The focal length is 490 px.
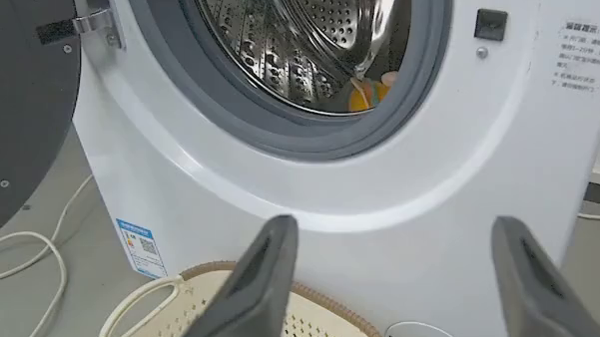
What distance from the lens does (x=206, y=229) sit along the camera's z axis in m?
0.666

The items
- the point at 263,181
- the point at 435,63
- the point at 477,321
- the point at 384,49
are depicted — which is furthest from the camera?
the point at 384,49

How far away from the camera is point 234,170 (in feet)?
1.977

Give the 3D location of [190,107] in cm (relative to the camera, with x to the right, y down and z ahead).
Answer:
(-12.3, -6.9, 59.1)

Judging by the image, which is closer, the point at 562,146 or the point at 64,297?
the point at 562,146

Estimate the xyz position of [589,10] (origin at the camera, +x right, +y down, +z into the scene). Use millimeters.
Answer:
(190, -106, 302)

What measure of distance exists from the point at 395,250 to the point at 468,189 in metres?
0.120

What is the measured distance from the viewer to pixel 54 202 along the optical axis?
3.610 feet

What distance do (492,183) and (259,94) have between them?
0.321 metres

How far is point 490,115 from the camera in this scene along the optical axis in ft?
1.291

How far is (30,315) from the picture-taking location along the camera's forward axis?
829 mm

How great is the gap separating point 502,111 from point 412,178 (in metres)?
0.116

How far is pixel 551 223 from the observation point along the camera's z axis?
390 mm

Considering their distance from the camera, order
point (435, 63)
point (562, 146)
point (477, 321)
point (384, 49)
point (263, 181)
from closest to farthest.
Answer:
point (562, 146)
point (435, 63)
point (477, 321)
point (263, 181)
point (384, 49)

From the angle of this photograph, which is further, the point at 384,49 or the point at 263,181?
the point at 384,49

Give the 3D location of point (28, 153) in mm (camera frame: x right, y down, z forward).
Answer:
(-282, -15, 559)

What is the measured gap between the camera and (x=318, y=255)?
0.575m

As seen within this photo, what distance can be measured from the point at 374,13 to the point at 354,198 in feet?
1.395

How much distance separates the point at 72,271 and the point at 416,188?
0.685m

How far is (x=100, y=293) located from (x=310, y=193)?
0.486 meters

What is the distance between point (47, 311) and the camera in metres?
0.829

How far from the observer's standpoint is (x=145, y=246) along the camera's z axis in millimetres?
771
